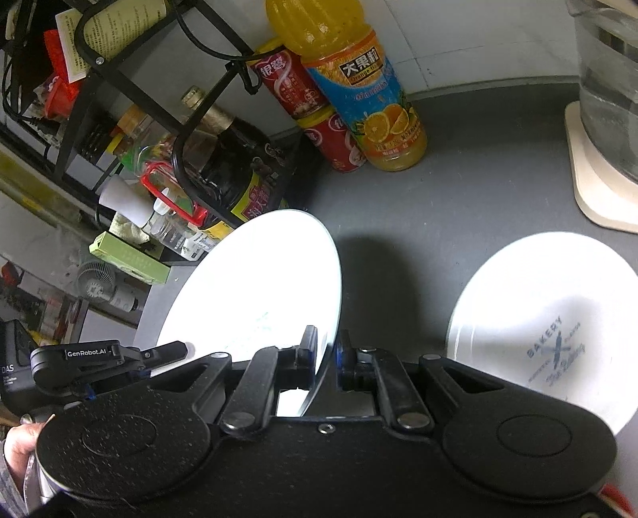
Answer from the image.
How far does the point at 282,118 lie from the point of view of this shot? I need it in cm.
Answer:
Around 40.8 centimetres.
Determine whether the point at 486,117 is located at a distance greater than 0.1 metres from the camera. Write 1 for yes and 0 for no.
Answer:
1
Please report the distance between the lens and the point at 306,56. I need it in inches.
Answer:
Roughly 8.8 inches.
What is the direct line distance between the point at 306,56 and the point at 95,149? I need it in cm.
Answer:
Somewhere around 52.4 centimetres.
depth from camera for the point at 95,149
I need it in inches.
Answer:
Around 17.7 inches.
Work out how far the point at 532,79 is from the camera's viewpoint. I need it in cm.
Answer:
The depth is 23.3 centimetres.
